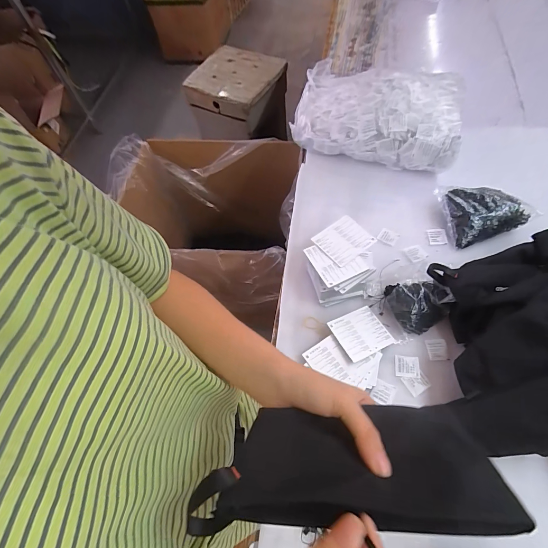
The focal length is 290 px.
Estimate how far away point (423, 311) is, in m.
0.528
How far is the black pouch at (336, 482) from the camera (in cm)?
21.2
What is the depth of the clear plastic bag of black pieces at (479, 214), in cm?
65.0
